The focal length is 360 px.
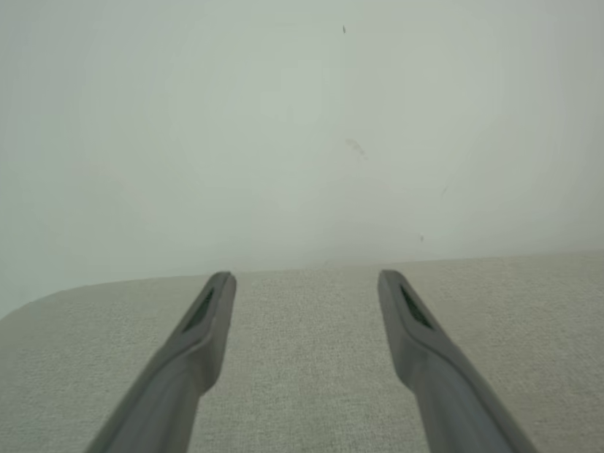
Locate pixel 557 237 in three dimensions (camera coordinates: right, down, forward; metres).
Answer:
(0.483, 0.022, 0.678)

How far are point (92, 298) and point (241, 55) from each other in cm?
37.0

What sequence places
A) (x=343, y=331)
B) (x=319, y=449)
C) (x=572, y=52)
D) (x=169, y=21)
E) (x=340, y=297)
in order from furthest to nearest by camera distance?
1. (x=572, y=52)
2. (x=169, y=21)
3. (x=340, y=297)
4. (x=343, y=331)
5. (x=319, y=449)

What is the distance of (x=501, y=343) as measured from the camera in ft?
0.833

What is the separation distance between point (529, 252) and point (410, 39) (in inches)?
17.69

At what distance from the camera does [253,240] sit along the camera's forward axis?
24.60 inches

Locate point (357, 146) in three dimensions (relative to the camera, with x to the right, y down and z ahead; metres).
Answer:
(0.087, -0.126, 0.573)

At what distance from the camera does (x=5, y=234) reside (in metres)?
0.582

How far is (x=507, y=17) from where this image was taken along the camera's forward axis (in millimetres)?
514

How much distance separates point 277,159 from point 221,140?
0.090 metres

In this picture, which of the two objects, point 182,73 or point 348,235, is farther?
point 348,235

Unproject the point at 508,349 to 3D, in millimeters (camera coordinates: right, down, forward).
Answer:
(143, 86, 248)

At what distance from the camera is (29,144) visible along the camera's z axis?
20.79 inches

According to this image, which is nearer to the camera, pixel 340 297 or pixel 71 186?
pixel 340 297

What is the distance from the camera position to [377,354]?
0.249m

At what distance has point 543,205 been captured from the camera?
646 millimetres

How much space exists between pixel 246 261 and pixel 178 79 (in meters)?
0.313

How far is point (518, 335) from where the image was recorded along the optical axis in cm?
26.1

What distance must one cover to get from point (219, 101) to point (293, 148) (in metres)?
0.131

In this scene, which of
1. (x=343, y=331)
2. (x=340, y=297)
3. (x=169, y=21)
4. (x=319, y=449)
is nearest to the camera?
(x=319, y=449)

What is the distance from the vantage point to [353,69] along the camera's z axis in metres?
0.526

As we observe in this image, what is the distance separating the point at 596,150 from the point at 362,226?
1.379 feet

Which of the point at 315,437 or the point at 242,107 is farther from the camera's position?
the point at 242,107
